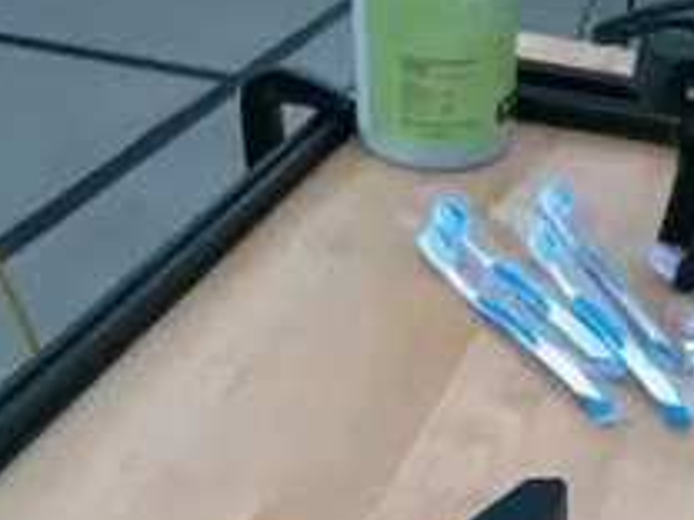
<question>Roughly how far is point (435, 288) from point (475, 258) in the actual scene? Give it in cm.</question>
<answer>3.1 cm</answer>
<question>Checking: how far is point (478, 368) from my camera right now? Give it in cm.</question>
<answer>54.7 cm</answer>
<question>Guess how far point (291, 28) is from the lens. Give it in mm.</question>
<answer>3305 mm</answer>
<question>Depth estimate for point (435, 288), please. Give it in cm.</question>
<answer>61.3 cm</answer>
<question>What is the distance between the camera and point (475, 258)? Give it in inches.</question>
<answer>24.5 in</answer>
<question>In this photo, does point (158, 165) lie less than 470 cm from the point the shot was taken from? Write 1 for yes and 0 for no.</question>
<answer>1</answer>
